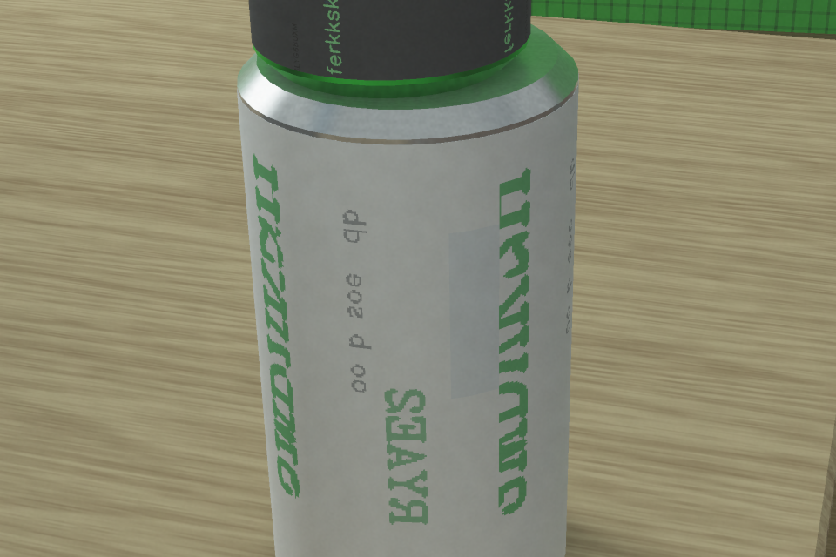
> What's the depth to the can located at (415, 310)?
approximately 29.0 centimeters
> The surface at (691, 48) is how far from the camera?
approximately 64.9 centimeters
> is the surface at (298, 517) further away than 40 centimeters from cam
no
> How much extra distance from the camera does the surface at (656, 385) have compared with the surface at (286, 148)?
approximately 13.7 centimeters
